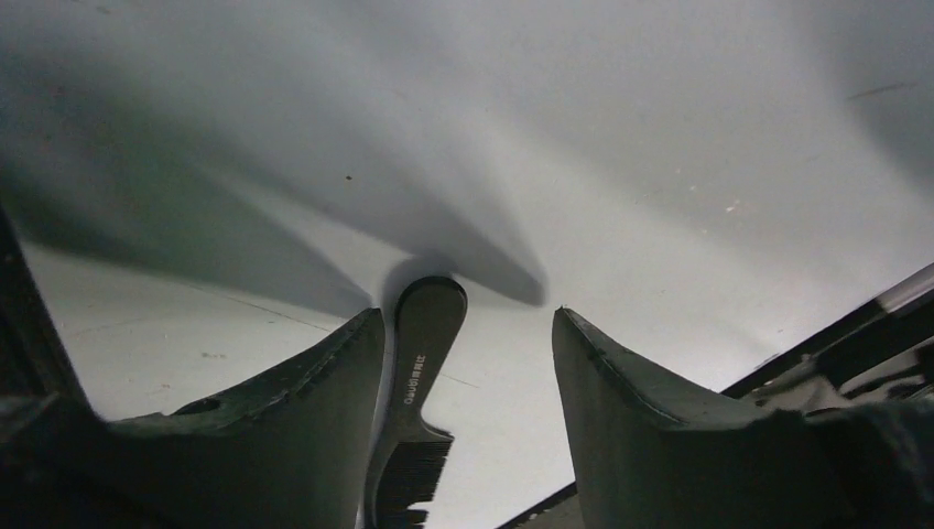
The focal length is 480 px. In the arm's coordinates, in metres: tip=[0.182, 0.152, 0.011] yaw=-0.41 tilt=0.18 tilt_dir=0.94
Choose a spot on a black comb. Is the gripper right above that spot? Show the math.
Black comb: pixel (413, 445)
Where the gripper would land: (469, 314)
Offset right in the picture ≈ -0.025 m
Offset up in the picture ≈ -0.082 m
Picture right, in the arm's axes = (cos(yaw), sin(yaw)) = (cos(-0.41), sin(-0.41)) = (0.917, -0.399)
Picture up, in the arm's axes = (-sin(yaw), cos(yaw)) = (0.399, 0.917)
Move = offset right × picture right + offset up × picture up = -0.025 × (0.917, -0.399) + (-0.082) × (0.399, 0.917) = (-0.056, -0.065) m
Goal = tip + move = (0.182, 0.152) + (-0.056, -0.065) = (0.126, 0.087) m
Length of the move = √((-0.056)² + (-0.065)²) = 0.086 m
Lined up (within 0.02 m)? 0.086 ≥ 0.02, so no
